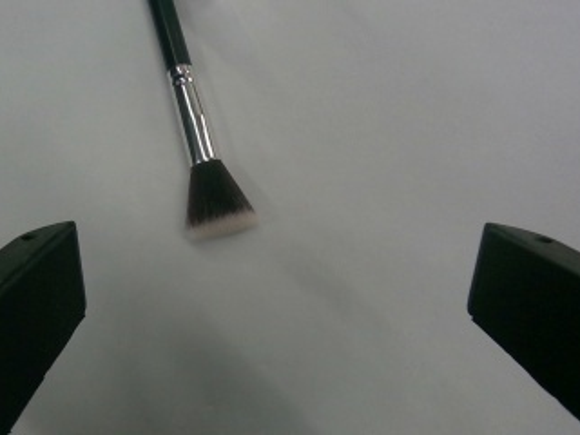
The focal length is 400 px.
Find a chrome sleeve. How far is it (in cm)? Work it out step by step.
Position in the image: (202, 149)
Endpoints: (176, 65), (204, 161)
Span in the image = sqrt((204 - 176)**2 + (161 - 65)**2) = 100 px
True span ~ 4.7 cm
Depth = focal length * true span / span in the image = 400 * 4.7 / 100 = 18.8 cm
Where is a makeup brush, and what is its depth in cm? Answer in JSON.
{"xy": [220, 211], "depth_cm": 16.9}
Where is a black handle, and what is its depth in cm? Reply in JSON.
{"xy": [165, 29], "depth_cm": 18.3}
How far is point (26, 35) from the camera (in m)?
0.189
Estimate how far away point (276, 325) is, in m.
0.169
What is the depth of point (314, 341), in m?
0.168
